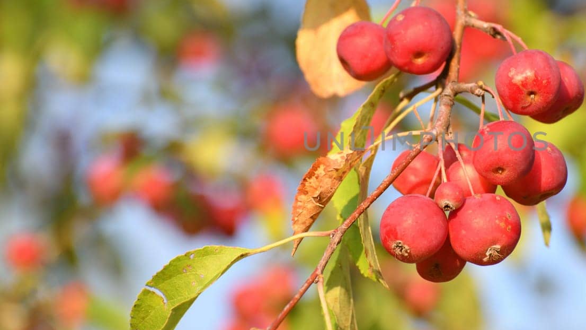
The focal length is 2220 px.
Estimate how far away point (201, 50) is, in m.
3.119
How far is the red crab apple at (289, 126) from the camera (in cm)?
259.1
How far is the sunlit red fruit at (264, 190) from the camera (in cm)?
247.8
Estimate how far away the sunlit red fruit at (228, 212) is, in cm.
233.7
